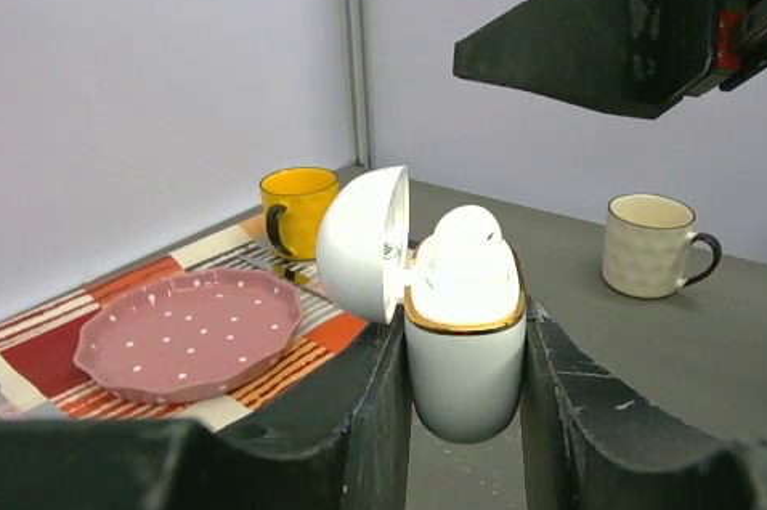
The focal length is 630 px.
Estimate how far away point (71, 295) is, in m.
0.627
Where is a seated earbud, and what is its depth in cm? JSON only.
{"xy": [469, 252], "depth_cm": 11.3}
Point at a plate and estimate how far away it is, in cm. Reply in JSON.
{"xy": [190, 327], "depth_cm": 58.8}
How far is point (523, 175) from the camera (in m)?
0.934
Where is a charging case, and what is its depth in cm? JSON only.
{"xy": [466, 360], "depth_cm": 10.7}
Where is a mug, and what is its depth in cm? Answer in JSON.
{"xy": [297, 202], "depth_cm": 68.3}
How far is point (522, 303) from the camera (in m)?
0.114
